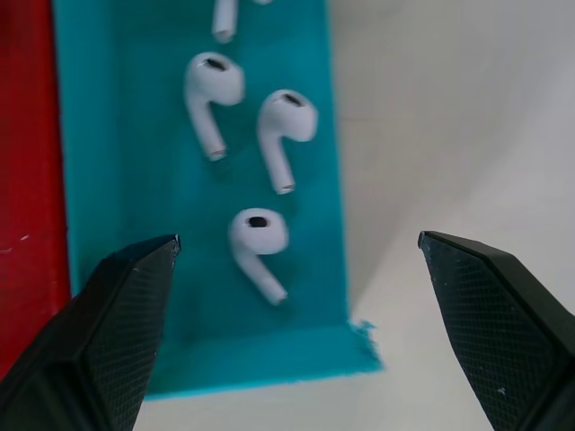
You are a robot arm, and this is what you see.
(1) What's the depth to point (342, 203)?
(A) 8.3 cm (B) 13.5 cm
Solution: (B) 13.5 cm
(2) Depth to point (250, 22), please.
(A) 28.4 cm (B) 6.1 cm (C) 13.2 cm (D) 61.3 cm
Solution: (C) 13.2 cm
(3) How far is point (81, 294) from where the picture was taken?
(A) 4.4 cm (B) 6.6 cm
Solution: (B) 6.6 cm
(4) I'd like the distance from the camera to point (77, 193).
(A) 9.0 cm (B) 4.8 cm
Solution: (A) 9.0 cm
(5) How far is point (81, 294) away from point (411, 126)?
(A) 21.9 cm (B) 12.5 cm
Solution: (B) 12.5 cm
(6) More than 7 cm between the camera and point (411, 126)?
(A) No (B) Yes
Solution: (B) Yes
